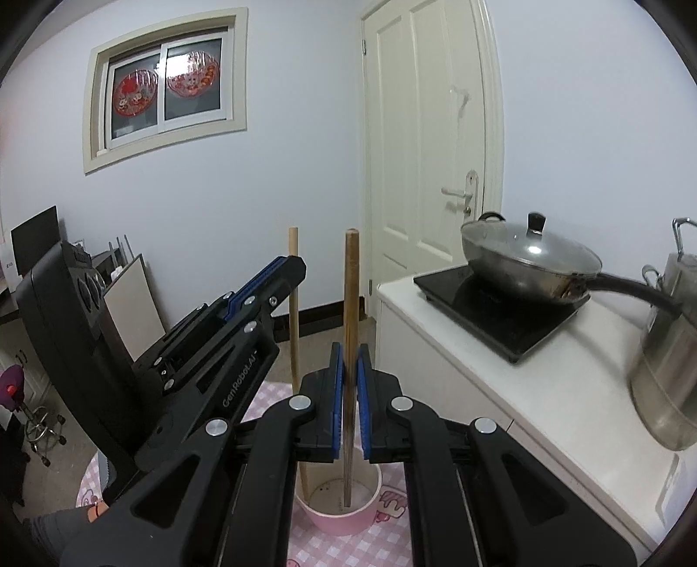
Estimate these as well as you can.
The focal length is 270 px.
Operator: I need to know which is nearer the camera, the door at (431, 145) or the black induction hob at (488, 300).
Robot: black induction hob
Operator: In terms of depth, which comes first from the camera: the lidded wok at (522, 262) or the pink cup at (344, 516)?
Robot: pink cup
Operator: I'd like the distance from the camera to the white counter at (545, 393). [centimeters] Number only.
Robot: 28.4
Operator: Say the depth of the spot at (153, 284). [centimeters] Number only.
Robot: 130.8
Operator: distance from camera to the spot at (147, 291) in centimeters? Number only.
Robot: 119.9
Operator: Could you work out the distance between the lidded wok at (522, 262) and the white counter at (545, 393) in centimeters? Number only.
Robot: 20.0
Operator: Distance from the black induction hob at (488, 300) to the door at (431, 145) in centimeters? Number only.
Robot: 78.6
